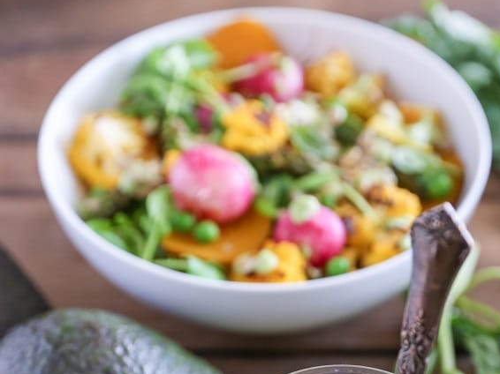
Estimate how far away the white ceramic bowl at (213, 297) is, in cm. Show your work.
Opposite edges: (36, 164), (490, 164)
Actual size ≈ 16.8 cm
Apparent size = 490 − 36 = 454 px
Focal length ≈ 1970 px
Depth = focal length × actual size ÷ apparent size = 1970 × 16.8 ÷ 454 = 72.9 cm
